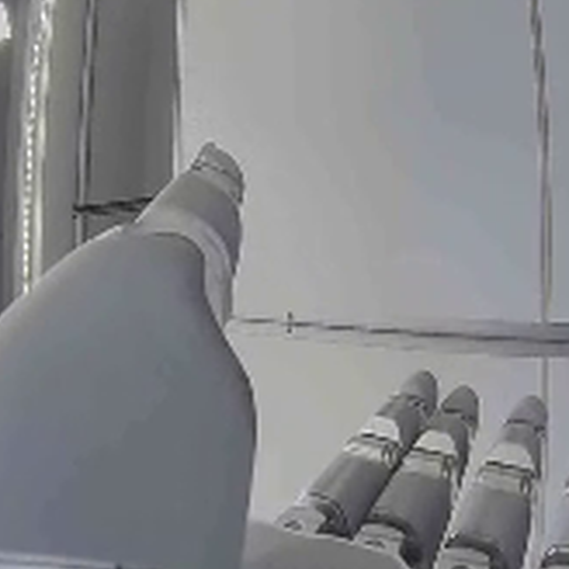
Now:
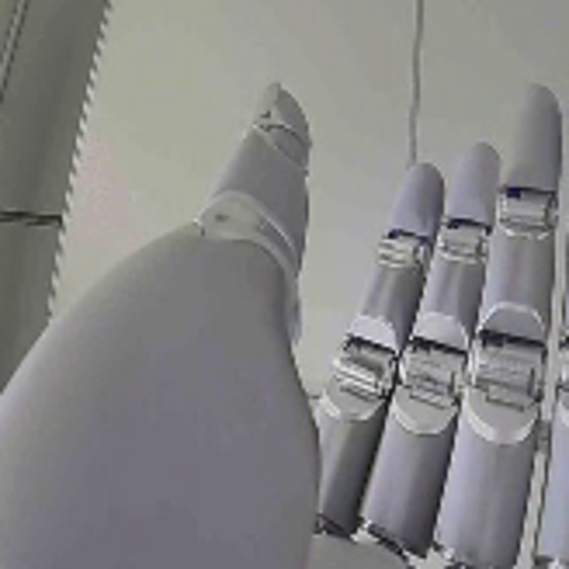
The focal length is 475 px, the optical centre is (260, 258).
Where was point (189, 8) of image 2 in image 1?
out of view
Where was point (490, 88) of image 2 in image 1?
out of view
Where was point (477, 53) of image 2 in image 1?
out of view
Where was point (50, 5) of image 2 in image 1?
out of view
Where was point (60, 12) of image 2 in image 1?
out of view
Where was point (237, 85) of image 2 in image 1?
[335, 17]
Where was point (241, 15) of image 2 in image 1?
out of view
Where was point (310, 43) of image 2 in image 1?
out of view
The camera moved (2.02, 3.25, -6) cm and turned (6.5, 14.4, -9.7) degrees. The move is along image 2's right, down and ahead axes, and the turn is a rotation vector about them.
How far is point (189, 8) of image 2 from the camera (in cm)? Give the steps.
Match in image 1: out of view, so can't triangulate
Estimated depth ≈ 98.4 cm
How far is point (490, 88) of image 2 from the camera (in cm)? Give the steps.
Match in image 1: out of view, so can't triangulate
Estimated depth ≈ 79.5 cm
